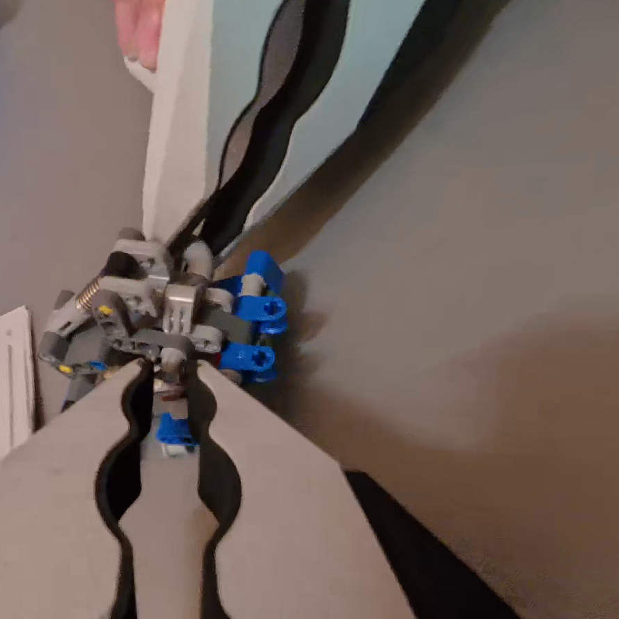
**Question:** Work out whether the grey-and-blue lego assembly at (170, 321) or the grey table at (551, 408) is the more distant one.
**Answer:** the grey table

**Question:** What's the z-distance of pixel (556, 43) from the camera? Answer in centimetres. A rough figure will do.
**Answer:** 23 cm

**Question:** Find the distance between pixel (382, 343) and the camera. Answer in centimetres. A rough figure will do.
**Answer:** 19 cm

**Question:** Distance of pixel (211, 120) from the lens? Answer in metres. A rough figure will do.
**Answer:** 0.15 m

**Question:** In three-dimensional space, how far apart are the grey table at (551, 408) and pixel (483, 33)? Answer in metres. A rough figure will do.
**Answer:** 0.14 m

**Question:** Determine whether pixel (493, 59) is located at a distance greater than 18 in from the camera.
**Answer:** no

